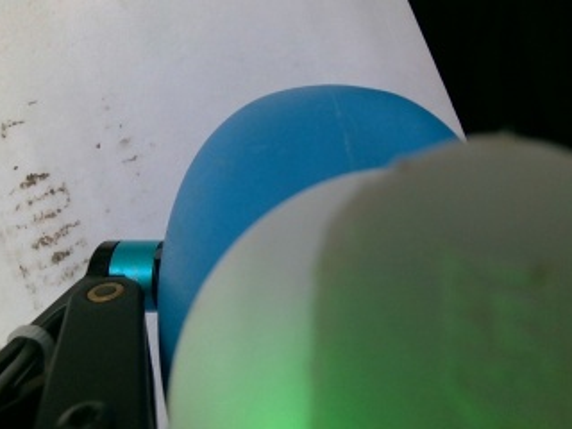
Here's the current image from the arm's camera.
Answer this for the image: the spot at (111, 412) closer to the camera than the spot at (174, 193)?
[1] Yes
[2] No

[1]

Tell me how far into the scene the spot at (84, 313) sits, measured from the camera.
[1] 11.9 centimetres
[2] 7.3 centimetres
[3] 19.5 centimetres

[2]

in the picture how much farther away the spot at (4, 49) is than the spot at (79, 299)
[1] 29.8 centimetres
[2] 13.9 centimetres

[2]

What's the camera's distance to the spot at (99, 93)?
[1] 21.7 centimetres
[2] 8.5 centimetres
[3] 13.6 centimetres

[1]

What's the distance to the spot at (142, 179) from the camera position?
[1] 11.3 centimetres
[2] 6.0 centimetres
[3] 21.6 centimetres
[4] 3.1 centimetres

[3]

